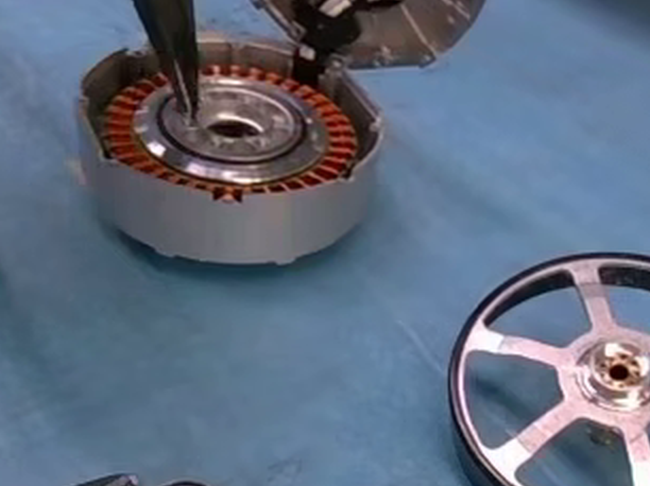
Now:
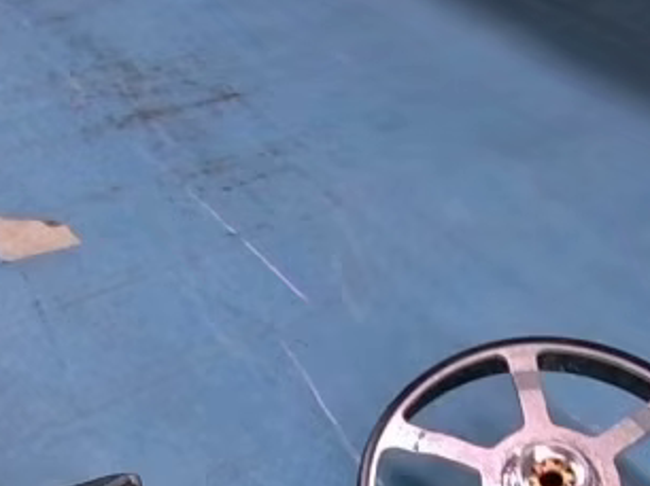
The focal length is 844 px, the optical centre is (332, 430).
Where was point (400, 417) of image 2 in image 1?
[481, 324]
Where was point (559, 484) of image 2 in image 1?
[626, 375]
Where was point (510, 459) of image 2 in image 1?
[583, 355]
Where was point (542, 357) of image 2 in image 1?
[603, 271]
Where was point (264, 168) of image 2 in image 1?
hidden
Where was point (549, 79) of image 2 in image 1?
[581, 18]
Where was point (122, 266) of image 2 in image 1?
hidden
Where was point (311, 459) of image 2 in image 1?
[398, 366]
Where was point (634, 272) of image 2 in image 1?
out of view
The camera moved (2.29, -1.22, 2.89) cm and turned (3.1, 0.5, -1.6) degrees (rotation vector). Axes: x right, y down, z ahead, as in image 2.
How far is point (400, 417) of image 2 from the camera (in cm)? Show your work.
In image 1: (481, 324)
Lens distortion: small
With the camera's turn undone = (481, 324) rotated by (-3.1, -0.5, 1.6) degrees = (475, 374)
Shift in x = 475 - 400 = 75 px
Pixels from centre = 475 - 332 = 143 px
Depth = (focal length × move right - pixels from centre × move ahead) / shift = (844 × 2.29 - 143 × 2.89) / 75 = (1932.76 - 413.27) / 75 = 1519.49 / 75 = 20.3 cm
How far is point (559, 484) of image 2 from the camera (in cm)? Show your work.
In image 1: (626, 375)
Lens distortion: small
With the camera's turn undone = (626, 375) rotated by (-3.1, -0.5, 1.6) degrees = (618, 429)
Shift in x = 618 - 559 = 59 px
Pixels from centre = 618 - 332 = 286 px
Depth = (focal length × move right - pixels from centre × move ahead) / shift = (844 × 2.29 - 286 × 2.89) / 59 = (1932.76 - 826.54) / 59 = 1106.22 / 59 = 18.7 cm
